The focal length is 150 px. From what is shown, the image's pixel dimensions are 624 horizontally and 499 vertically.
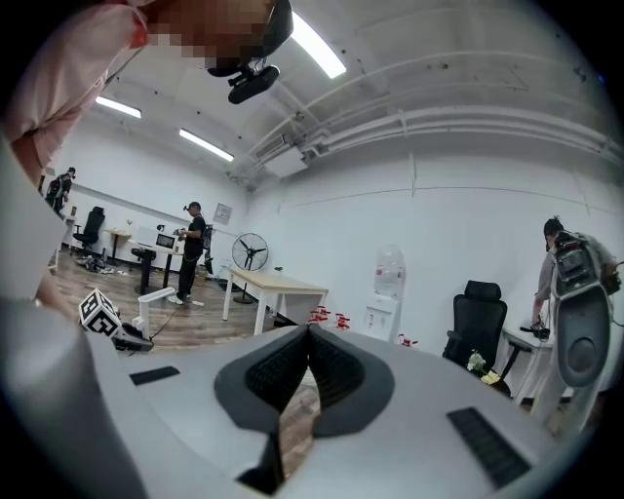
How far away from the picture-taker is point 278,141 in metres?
2.06

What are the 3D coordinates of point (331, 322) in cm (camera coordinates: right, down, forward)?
(19.9, 70.5, 142.4)

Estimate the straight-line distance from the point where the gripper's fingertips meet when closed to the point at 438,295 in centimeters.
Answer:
159.7

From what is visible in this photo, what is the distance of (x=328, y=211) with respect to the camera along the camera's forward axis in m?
2.19

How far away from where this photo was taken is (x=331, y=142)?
173.6 cm

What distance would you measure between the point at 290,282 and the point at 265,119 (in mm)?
2810

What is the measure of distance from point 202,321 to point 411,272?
7.993 ft

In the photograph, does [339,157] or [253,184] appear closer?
[339,157]

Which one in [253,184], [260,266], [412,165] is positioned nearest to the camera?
[412,165]

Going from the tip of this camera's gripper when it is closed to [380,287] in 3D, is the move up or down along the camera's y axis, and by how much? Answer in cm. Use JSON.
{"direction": "down", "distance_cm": 27.0}

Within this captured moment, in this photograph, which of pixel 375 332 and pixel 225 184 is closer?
pixel 375 332

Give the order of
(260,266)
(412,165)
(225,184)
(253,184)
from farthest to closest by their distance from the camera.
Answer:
(253,184) > (225,184) > (260,266) > (412,165)

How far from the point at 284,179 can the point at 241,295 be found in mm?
2832

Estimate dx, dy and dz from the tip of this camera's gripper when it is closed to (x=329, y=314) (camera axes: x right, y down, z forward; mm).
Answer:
(199, 659, 1534)

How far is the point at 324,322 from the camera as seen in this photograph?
1.38 m

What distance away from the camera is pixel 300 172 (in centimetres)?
289.4

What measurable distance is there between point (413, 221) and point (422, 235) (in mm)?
181

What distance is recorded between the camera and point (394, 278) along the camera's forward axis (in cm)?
124.9

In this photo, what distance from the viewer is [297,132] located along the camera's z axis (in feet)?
6.74

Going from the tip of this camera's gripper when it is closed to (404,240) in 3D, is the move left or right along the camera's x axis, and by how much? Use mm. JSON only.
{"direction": "right", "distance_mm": 987}

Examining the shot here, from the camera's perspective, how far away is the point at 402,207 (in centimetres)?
150.9

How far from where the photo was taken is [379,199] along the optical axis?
5.586 feet

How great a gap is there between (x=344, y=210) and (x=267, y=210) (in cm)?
208.5

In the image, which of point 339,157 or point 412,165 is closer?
point 412,165

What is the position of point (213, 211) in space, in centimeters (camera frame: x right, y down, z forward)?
(-265.2, -112.4, 344.8)

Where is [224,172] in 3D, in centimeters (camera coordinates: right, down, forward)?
(-226.0, -206.6, 322.3)

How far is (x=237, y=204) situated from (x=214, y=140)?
1.81m
